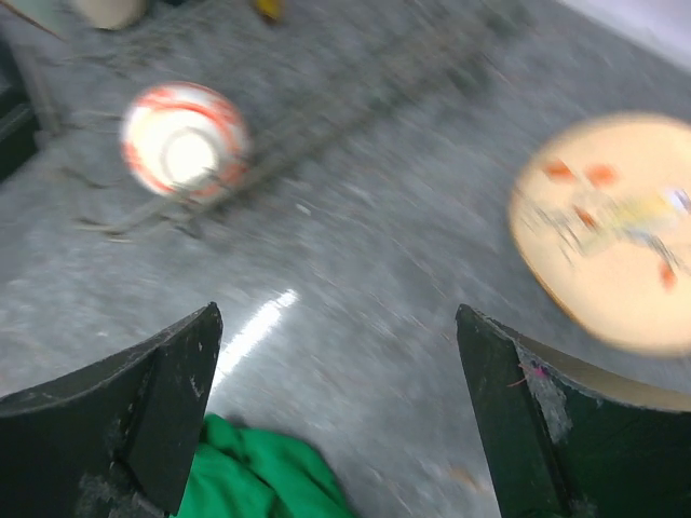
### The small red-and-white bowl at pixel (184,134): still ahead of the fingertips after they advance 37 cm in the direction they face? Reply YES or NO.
NO

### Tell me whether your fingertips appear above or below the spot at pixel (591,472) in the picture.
above

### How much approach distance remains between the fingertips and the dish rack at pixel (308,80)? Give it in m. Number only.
0.370

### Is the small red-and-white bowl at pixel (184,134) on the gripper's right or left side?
left

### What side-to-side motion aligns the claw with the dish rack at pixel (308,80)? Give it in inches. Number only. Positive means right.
-1.3

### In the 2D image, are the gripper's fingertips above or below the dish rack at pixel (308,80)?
below

